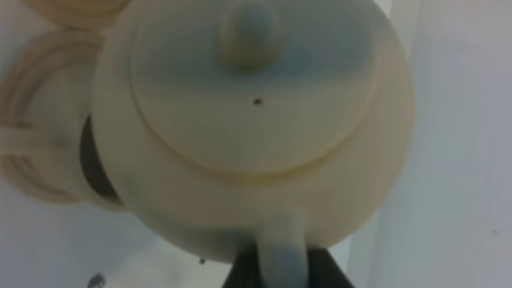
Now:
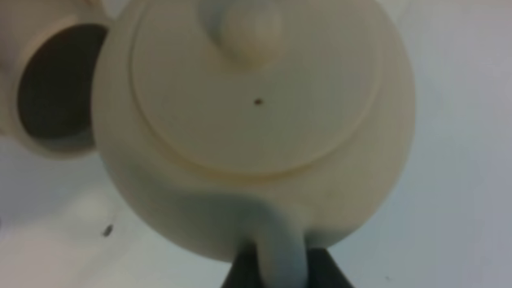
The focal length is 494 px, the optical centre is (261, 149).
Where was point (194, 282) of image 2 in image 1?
hidden
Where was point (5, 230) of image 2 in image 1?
[112, 283]
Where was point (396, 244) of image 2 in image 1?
[493, 195]
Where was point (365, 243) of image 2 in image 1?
[460, 203]
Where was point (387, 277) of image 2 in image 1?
[493, 231]
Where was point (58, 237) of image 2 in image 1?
[160, 276]
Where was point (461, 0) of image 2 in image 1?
out of view
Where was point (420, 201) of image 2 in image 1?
[506, 144]
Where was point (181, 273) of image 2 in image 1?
hidden
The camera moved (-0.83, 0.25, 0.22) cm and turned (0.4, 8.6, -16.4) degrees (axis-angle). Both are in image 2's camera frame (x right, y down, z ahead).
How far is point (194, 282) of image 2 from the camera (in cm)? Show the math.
In image 1: hidden, so can't triangulate
Depth ≈ 42.5 cm
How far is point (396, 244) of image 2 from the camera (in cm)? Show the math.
In image 1: (493, 195)
Lens distortion: small
Corrected for the turn = (493, 195) rotated by (-0.4, -8.6, 16.4) degrees = (388, 246)
Shift in x = 388 - 396 = -8 px, too small to triangulate
Depth ≈ 46.4 cm
